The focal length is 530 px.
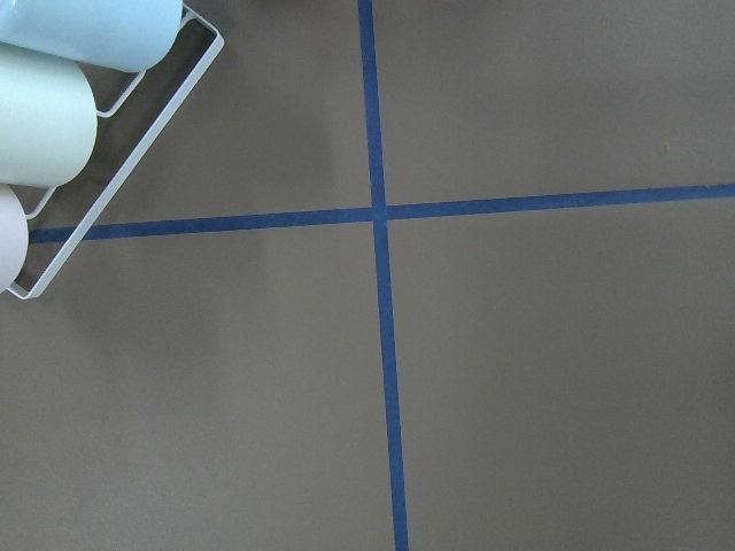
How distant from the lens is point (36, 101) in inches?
9.77

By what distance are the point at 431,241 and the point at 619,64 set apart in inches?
6.75

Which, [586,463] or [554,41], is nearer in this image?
[554,41]

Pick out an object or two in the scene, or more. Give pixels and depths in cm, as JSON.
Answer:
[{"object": "cup rack", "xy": [142, 148], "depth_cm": 35.4}]

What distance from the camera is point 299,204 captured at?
35.9 centimetres

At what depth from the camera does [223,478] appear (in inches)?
14.62

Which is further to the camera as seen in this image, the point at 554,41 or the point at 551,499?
the point at 551,499

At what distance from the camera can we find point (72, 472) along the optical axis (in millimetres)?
369

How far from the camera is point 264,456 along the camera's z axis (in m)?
0.371

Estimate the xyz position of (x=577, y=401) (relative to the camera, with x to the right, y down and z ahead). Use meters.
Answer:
(0.146, 0.085, 0.372)

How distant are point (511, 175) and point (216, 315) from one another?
22.0cm

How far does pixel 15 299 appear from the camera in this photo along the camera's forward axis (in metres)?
0.359

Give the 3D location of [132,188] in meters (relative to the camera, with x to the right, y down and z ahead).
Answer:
(-0.156, -0.060, 0.354)

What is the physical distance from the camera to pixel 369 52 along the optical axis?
35.4 cm

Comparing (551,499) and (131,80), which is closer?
(131,80)

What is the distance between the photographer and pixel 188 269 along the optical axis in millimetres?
359

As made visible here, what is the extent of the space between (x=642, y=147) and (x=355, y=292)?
0.217 m

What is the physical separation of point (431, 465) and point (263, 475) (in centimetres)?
11.7
